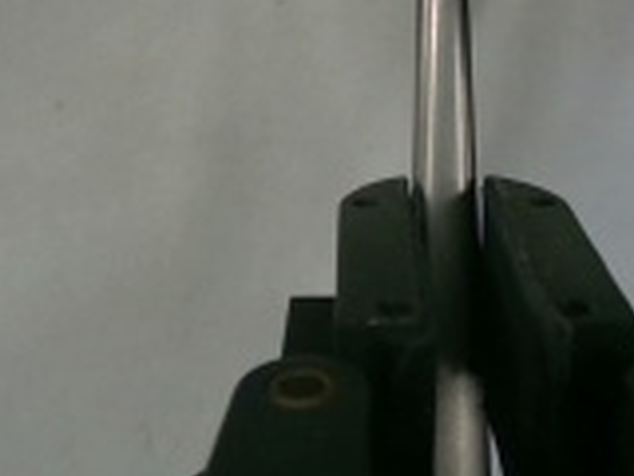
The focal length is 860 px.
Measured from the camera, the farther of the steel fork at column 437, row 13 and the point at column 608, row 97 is the point at column 608, row 97.
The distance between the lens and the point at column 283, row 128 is 15.3 cm.
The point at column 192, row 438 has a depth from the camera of 15.1 cm.
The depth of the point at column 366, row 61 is 15.4 cm.
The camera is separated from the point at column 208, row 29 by 15.4 cm.
